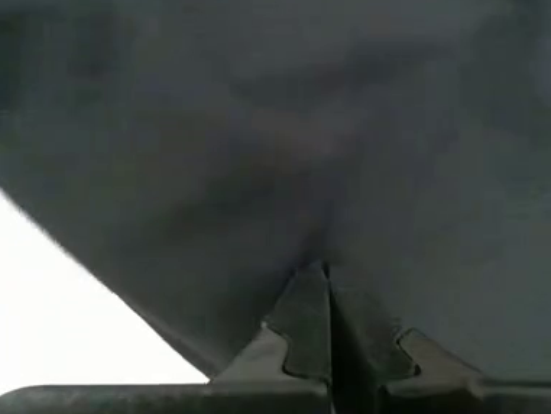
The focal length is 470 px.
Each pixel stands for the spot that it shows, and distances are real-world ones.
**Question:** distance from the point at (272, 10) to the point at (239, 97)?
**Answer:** Around 22 mm, point to point.

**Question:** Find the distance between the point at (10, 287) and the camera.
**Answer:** Around 115 mm.

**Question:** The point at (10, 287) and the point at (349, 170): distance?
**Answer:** It comes to 89 mm.

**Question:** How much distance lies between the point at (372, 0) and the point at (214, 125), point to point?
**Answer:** I get 48 mm.

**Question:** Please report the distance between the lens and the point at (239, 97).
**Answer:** Roughly 113 mm from the viewpoint.

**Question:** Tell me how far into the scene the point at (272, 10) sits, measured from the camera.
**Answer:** Maybe 110 mm.

